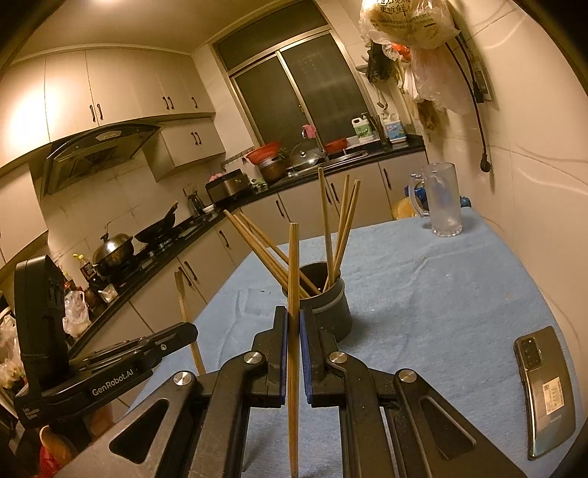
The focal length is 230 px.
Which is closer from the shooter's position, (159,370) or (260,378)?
(260,378)

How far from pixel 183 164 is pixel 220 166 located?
25.08 inches

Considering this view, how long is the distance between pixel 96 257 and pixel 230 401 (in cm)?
133.4

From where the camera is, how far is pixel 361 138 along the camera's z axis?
5.568 feet

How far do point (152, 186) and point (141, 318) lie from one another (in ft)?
3.88

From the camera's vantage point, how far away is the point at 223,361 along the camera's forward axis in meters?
0.35

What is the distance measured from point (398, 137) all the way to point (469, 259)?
1.54m

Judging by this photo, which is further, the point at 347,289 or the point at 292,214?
the point at 292,214

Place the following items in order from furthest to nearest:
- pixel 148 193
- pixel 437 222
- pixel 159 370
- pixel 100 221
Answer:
pixel 148 193
pixel 100 221
pixel 437 222
pixel 159 370

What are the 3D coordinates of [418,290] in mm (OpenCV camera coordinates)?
(209, 60, 322)

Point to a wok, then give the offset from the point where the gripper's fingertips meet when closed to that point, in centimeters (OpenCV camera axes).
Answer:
(156, 228), offset (-81.9, -19.0, 107.6)

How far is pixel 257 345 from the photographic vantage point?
9.1 cm

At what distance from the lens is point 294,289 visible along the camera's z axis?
0.12 metres

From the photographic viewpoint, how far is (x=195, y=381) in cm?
6.6

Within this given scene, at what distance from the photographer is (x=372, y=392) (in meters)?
0.06

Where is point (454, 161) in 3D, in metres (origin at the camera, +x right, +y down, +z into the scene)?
(0.707, -0.393, 0.719)

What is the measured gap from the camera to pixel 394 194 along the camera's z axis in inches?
52.60

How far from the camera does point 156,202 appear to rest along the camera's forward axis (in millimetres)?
1582
